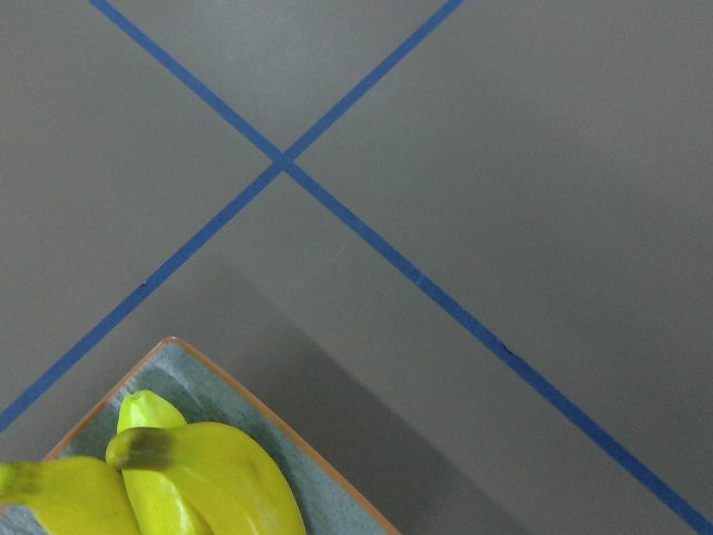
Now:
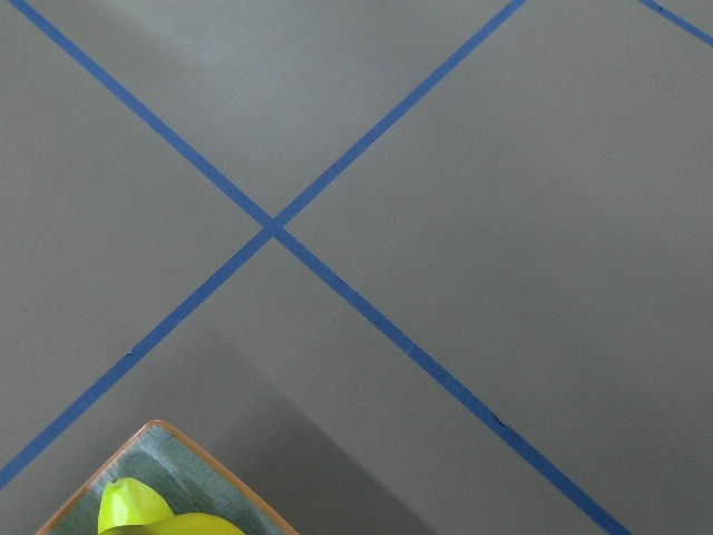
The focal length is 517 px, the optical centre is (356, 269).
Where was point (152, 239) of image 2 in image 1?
[162, 173]
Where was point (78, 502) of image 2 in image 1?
[97, 415]
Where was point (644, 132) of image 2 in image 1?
[660, 66]
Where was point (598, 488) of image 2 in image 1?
[605, 414]
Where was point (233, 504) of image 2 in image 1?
[247, 419]
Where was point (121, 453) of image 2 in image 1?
[138, 369]
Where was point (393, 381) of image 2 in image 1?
[403, 311]
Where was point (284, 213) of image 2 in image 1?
[294, 147]
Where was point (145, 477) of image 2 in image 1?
[161, 392]
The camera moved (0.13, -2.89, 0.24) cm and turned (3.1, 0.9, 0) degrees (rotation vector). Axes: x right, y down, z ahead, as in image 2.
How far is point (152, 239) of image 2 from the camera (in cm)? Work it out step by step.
Same point in image 1: (162, 173)
Lens distortion: small
Corrected for the turn = (162, 173) rotated by (-3.1, -0.9, 0) degrees = (154, 201)
Shift in y = 201 - 239 = -38 px
Pixels from centre = 201 - 269 = -68 px
Depth = (focal length × move down - pixels from centre × move ahead) / shift = (517 × (-2.89) - (-68) × 0.24) / (-38) = (-1494.13 - (-16.32)) / (-38) = -1477.81 / (-38) = 38.9 cm
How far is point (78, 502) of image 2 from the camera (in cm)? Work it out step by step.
Same point in image 1: (97, 415)
Lens distortion: small
Corrected for the turn = (97, 415) rotated by (-3.1, -0.9, 0) degrees = (82, 447)
Shift in y = 447 - 502 = -55 px
Pixels from centre = 447 - 269 = 178 px
Depth = (focal length × move down - pixels from centre × move ahead) / shift = (517 × (-2.89) - 178 × 0.24) / (-55) = (-1494.13 - 42.72) / (-55) = -1536.85 / (-55) = 27.9 cm
